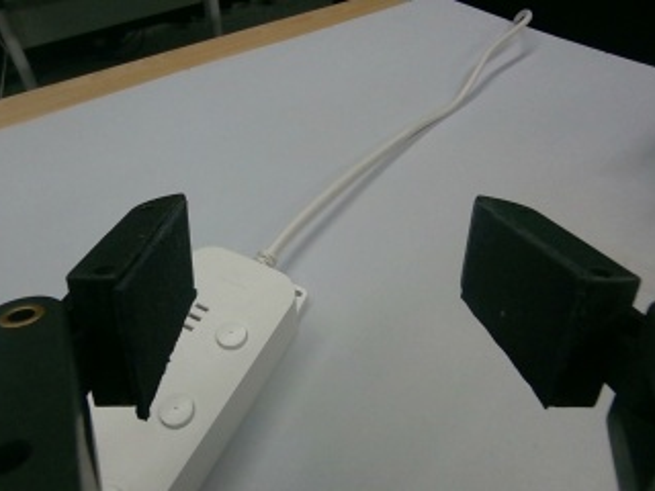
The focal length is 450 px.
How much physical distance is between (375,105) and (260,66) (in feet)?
0.48

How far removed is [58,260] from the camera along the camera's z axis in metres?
0.28

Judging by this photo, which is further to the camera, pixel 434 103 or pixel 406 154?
pixel 434 103

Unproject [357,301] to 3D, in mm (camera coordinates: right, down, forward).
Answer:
(17, 34, 270)

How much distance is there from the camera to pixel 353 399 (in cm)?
22.6

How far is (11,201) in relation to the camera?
314 millimetres

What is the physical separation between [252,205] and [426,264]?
0.426 ft

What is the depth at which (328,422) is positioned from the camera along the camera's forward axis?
21.7 cm

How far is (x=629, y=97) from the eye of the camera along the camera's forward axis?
47.0 centimetres

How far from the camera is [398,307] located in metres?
0.27

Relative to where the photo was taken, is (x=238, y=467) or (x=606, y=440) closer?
(x=238, y=467)

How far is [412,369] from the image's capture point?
0.787 feet

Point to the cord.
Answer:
(394,144)

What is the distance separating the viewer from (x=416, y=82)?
0.48 metres

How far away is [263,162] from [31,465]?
1.092 ft

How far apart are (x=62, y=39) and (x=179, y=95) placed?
1571 mm

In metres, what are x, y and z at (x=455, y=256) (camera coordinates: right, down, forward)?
(0.084, 0.007, 0.301)

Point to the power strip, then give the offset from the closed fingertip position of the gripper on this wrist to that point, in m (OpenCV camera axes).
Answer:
(220, 354), offset (-0.047, 0.055, 0.094)

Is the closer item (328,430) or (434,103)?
(328,430)
